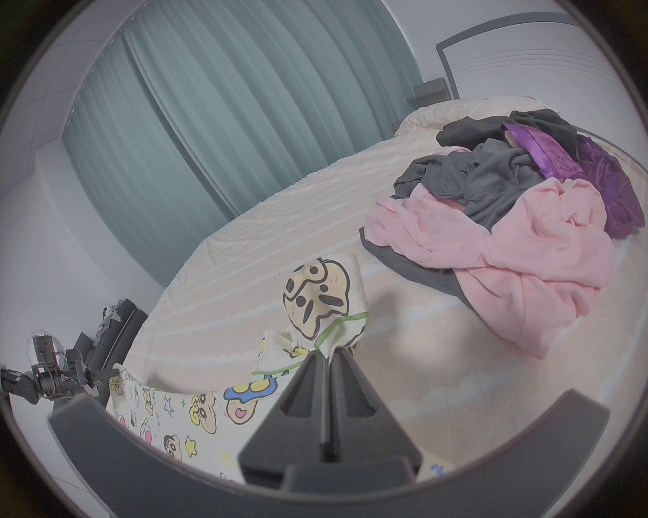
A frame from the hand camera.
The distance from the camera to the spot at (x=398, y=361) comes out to 12.4 cm.
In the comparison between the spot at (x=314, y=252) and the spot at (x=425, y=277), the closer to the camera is the spot at (x=425, y=277).
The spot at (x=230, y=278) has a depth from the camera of 40.2 cm.
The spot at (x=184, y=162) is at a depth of 99.0 cm.
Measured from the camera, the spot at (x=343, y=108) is 89.5 cm away.
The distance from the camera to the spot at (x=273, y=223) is 54.6 cm.
